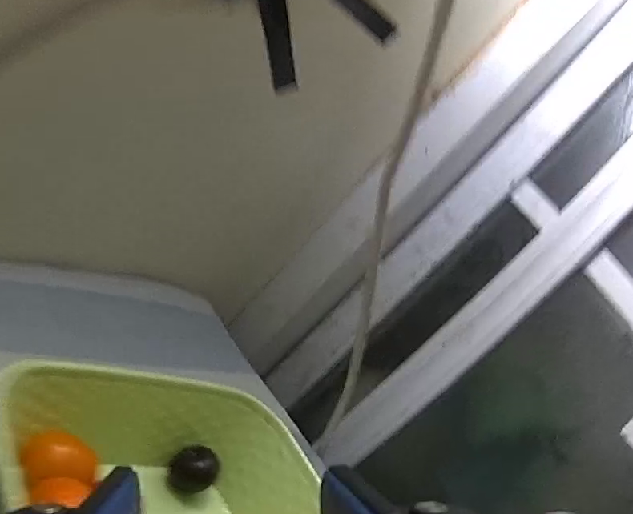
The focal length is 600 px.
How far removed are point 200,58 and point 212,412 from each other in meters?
0.209

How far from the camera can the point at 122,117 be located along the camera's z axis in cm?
33.8

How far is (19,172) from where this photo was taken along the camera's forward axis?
0.319 metres

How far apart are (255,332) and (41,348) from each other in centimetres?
27.8

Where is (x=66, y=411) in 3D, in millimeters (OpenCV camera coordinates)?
(-111, 68, 243)

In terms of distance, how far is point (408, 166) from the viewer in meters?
0.518

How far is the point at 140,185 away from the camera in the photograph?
15.24 inches

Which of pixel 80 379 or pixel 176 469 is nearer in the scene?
pixel 80 379

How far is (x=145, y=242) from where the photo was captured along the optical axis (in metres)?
0.431

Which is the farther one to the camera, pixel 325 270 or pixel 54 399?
pixel 325 270

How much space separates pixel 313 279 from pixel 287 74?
215 millimetres

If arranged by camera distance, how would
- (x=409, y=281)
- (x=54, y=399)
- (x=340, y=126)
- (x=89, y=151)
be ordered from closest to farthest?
1. (x=54, y=399)
2. (x=89, y=151)
3. (x=340, y=126)
4. (x=409, y=281)

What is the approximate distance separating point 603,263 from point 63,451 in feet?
1.302

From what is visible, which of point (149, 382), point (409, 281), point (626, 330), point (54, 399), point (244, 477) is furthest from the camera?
point (409, 281)

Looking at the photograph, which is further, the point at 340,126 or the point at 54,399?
the point at 340,126

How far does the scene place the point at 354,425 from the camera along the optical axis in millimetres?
505

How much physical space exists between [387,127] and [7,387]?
38.6 centimetres

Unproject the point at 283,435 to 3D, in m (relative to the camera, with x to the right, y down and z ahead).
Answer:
(-0.017, 0.097, 0.314)

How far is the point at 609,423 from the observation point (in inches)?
15.93

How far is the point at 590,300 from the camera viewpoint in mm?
430

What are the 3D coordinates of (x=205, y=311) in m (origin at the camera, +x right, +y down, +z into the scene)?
(-0.093, 0.045, 0.492)

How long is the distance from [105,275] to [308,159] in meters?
0.183

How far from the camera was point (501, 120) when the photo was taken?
0.504 meters
